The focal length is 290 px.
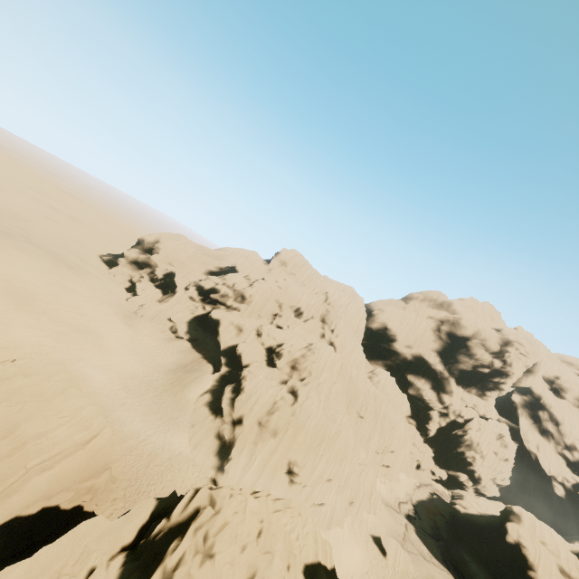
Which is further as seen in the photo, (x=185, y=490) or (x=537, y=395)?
(x=537, y=395)

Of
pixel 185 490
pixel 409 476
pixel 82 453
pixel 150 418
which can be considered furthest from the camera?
pixel 409 476

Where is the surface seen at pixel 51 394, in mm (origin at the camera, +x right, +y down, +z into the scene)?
(-15298, 6764, 18578)

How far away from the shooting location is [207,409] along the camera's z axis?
33.1m

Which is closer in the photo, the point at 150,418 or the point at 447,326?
the point at 150,418

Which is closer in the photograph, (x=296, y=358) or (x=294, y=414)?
(x=294, y=414)

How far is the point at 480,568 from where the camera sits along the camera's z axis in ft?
126

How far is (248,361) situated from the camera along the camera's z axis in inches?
1618

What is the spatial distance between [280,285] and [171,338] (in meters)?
22.7

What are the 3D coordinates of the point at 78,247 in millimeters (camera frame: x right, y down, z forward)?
(-55411, -11035, 75938)

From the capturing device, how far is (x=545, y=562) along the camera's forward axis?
1378 inches

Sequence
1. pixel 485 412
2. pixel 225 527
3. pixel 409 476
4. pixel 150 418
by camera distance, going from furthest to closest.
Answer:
1. pixel 485 412
2. pixel 409 476
3. pixel 150 418
4. pixel 225 527

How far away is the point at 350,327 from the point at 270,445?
42649mm

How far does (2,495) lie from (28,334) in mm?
16520

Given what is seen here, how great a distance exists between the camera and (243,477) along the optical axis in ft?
85.6

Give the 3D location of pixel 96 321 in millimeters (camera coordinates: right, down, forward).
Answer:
(-24915, 4143, 37344)

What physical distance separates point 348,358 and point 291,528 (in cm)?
4712

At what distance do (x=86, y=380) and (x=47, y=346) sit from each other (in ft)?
15.4

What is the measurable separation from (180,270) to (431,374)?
2526 inches

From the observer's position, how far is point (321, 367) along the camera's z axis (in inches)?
1544

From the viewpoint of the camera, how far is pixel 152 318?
51000mm

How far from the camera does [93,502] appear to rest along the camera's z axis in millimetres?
19047

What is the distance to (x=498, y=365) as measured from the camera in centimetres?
6575
